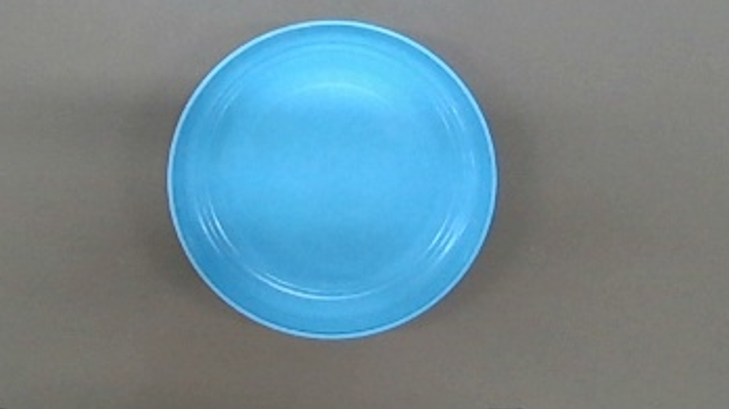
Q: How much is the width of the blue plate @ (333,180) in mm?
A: 197 millimeters
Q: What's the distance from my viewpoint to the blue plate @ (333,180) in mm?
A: 510 millimeters
